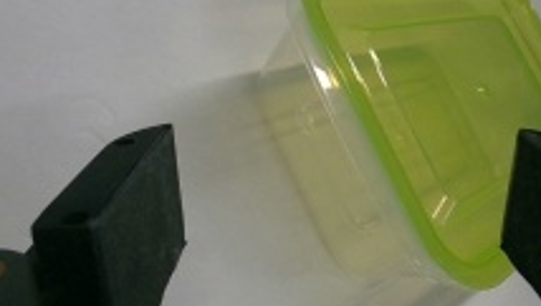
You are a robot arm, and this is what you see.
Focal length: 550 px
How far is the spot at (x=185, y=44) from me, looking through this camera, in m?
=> 0.193 m
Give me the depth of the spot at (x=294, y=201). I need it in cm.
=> 19.0 cm
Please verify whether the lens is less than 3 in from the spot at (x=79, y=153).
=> No
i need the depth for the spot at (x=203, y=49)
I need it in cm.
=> 19.7 cm
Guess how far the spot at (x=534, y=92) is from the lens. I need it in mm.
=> 224 mm
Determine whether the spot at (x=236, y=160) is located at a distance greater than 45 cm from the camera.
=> No
